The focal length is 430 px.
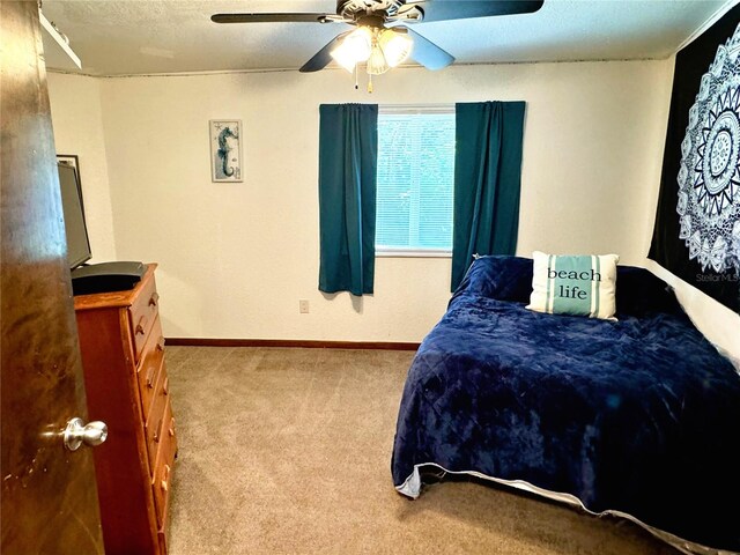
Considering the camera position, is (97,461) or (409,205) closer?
(97,461)

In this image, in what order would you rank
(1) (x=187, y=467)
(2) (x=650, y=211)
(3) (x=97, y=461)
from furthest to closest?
(2) (x=650, y=211) → (1) (x=187, y=467) → (3) (x=97, y=461)

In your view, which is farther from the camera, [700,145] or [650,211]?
[650,211]

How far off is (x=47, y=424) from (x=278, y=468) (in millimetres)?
1576

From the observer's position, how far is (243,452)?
226 centimetres

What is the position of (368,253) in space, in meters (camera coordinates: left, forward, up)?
(0.01, 3.51, 0.19)

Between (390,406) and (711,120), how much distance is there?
7.86 ft

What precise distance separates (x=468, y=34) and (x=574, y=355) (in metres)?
1.96

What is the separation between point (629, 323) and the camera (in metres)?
2.38

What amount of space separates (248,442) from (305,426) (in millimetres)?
334

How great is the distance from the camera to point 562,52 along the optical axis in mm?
2924

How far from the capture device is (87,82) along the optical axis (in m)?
3.35

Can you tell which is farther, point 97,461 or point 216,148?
point 216,148

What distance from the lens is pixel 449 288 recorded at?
11.6 ft

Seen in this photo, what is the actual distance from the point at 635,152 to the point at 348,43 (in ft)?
7.94

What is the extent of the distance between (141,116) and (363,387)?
275 cm

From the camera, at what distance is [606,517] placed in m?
1.82

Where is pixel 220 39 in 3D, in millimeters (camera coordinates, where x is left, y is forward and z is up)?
(917, 2639, 1456)

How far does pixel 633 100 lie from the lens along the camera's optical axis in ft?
10.1

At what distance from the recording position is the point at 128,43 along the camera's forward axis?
268 cm

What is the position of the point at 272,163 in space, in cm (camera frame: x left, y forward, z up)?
(79, 347, 92)

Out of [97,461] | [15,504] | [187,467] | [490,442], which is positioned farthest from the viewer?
[187,467]

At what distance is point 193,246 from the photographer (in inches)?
143
